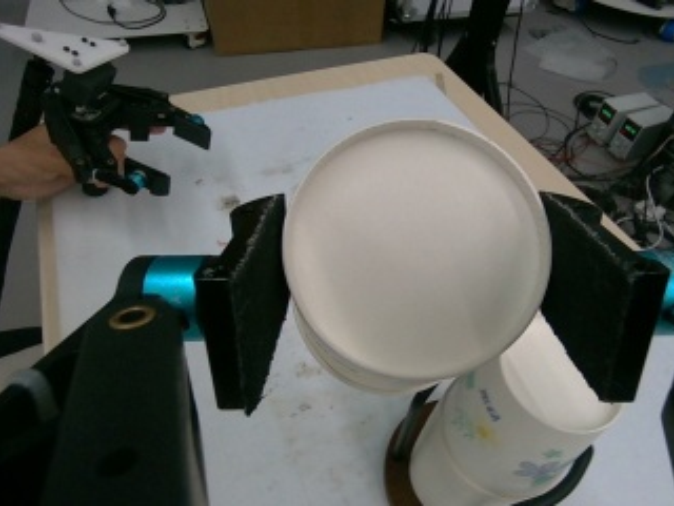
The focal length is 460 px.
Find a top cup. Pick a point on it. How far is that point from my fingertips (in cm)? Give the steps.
Where the fingertips would meet: pixel (411, 279), depth ≈ 11.2 cm
Top cup: pixel (415, 254), depth ≈ 9.4 cm
Ahead = object depth - fingertip depth = 9.4 - 11.2 = -1.8 cm
Right of the fingertips ≈ 0.0 cm
Down from the fingertips ≈ -0.6 cm
Distance = √(ahead² + right² + down²) = √((-1.8)² + 0.0² + (-0.6)²) = 1.9 cm
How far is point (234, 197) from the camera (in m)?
0.50
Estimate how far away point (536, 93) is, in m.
2.00
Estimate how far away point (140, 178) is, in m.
0.38
